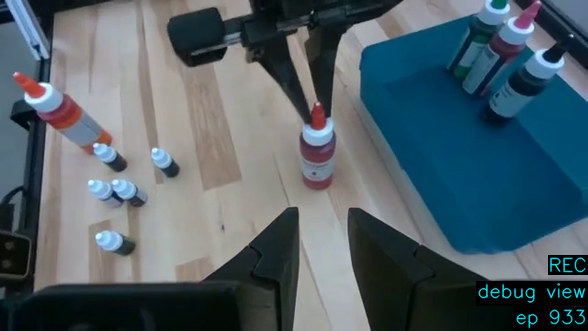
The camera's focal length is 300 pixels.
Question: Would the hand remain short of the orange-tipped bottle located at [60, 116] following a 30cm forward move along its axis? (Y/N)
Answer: N.

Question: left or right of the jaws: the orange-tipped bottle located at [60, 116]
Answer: left

